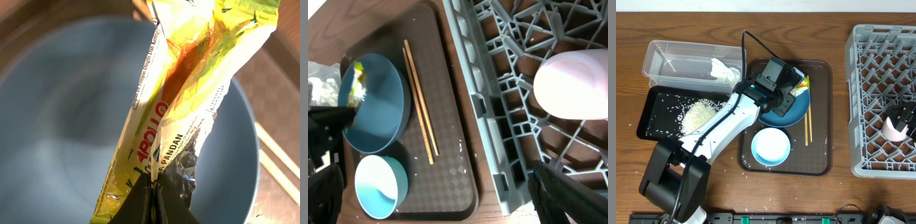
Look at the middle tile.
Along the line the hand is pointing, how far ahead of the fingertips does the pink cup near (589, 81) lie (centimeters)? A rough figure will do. 9 cm
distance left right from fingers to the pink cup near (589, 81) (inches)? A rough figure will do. 5 in right
